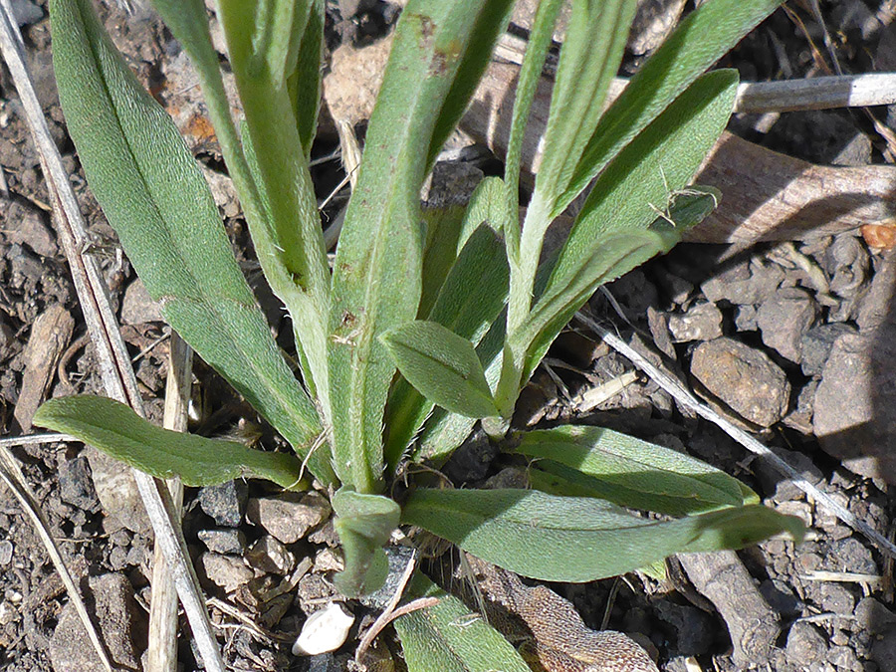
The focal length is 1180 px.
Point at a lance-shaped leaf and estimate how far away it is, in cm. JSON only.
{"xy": [577, 532], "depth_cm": 16.6}
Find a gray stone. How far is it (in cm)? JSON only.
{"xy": [743, 379], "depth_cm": 21.9}
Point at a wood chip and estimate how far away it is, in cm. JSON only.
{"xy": [42, 359], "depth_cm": 21.9}
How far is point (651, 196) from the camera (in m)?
0.19
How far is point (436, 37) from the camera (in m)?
0.15
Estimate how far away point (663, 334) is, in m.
0.23
